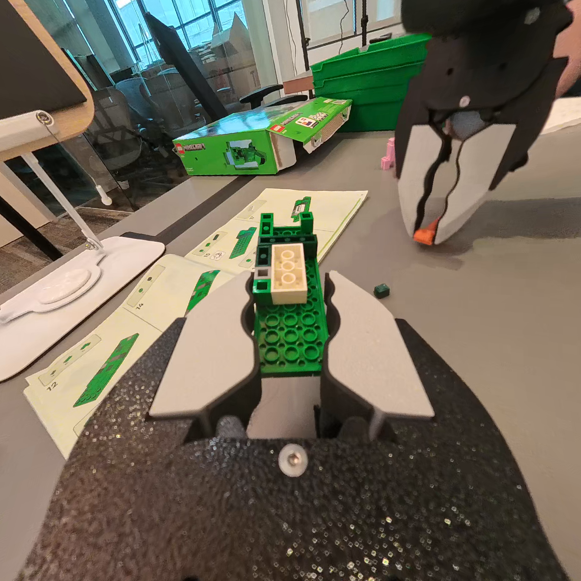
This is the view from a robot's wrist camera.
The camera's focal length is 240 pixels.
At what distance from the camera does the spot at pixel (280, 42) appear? 332.5 cm.
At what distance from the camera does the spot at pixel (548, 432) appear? 12.5 cm.
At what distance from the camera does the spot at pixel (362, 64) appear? 46.0 cm.
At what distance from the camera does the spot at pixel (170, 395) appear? 6.5 cm.
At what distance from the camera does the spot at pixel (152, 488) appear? 4.5 cm.
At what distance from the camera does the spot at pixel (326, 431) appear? 14.7 cm.
